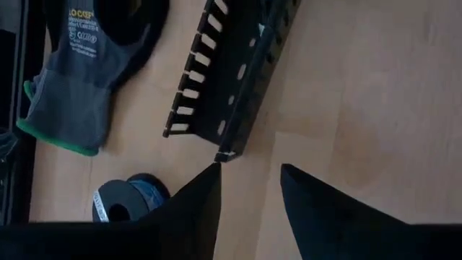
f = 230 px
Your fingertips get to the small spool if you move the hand 11 centimetres left, 7 centimetres down and 7 centimetres forward.
